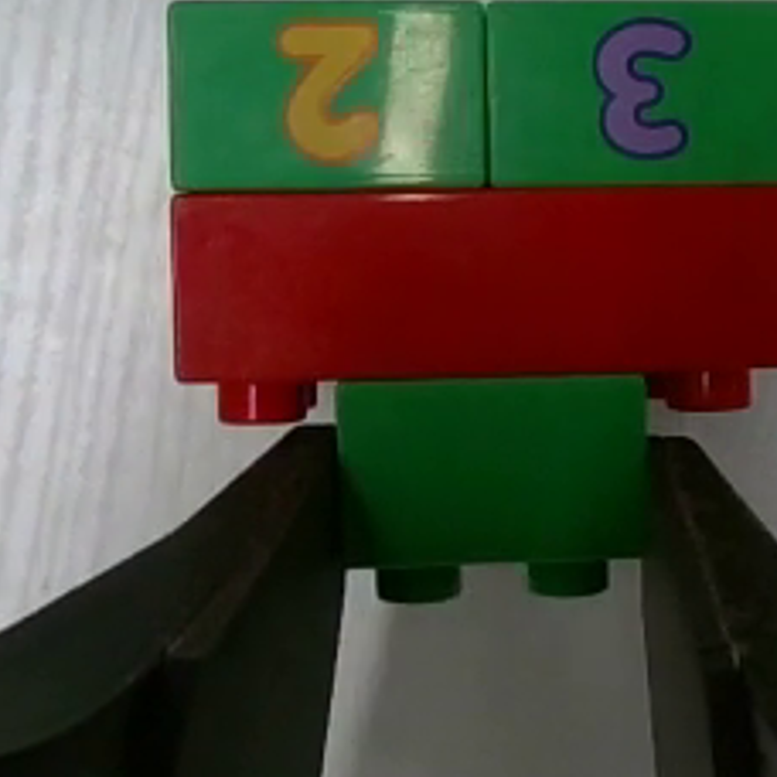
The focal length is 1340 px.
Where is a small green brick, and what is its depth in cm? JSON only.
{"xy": [604, 90], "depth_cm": 13.7}
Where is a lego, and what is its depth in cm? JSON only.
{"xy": [475, 471], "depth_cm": 13.7}
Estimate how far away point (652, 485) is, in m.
0.131
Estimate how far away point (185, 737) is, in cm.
8.2
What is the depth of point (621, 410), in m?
0.138
